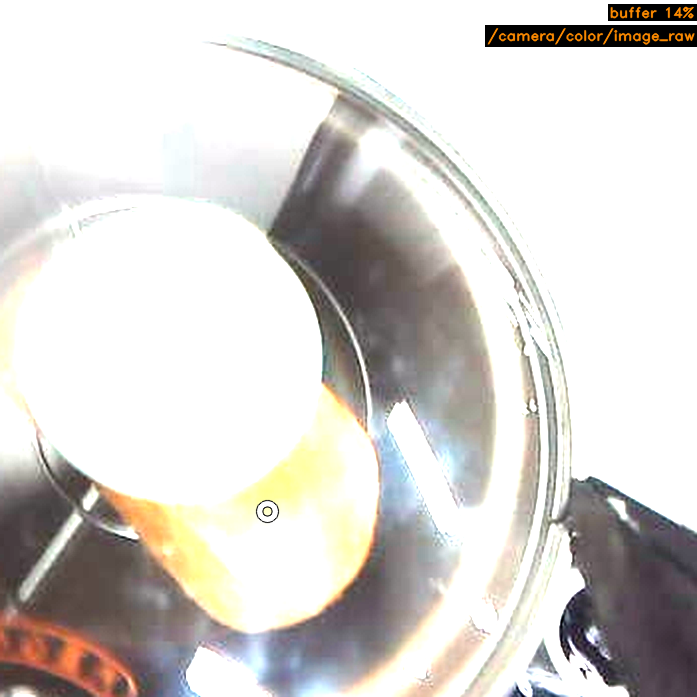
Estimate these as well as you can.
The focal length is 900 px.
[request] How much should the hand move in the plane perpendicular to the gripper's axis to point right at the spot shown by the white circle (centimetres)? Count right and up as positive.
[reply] (0.4, -2.7)
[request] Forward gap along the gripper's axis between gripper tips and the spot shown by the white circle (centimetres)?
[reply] 3.9
